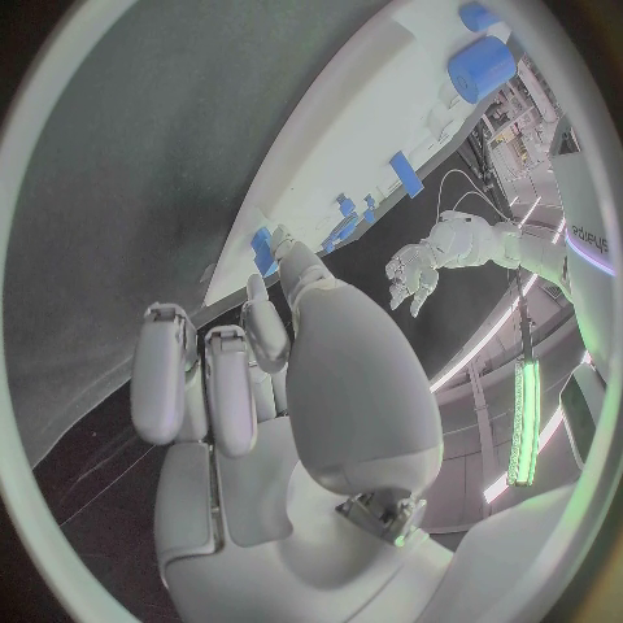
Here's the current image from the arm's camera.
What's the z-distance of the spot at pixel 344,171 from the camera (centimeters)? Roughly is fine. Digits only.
10
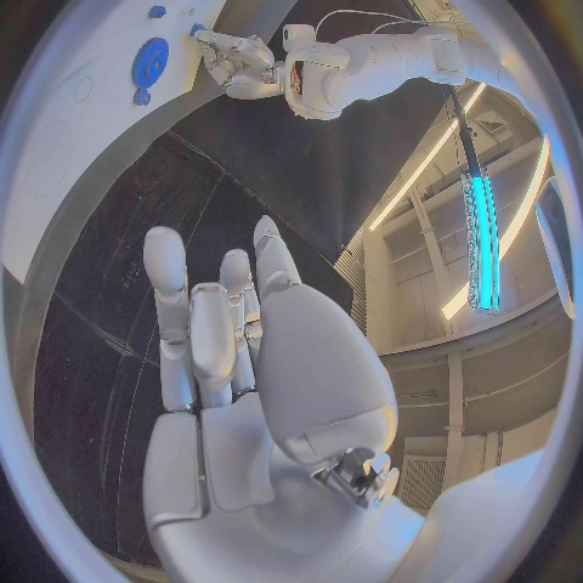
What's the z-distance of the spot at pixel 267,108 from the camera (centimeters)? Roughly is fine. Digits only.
66
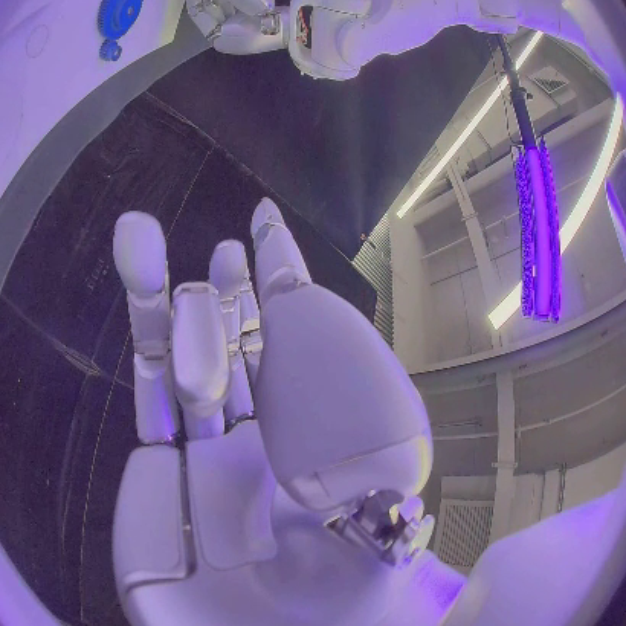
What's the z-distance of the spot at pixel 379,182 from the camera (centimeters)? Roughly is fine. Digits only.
107
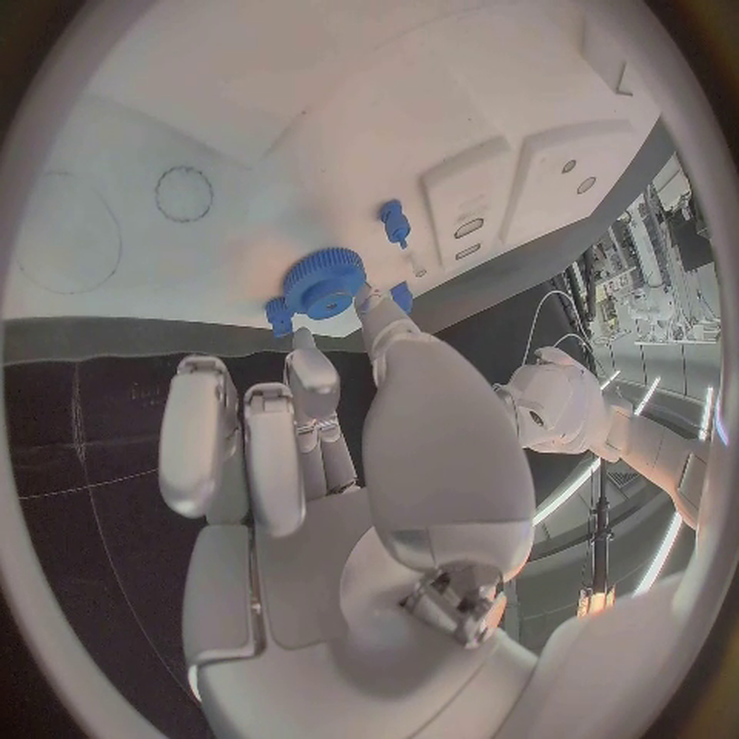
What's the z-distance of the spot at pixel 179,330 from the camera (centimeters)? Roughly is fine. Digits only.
12
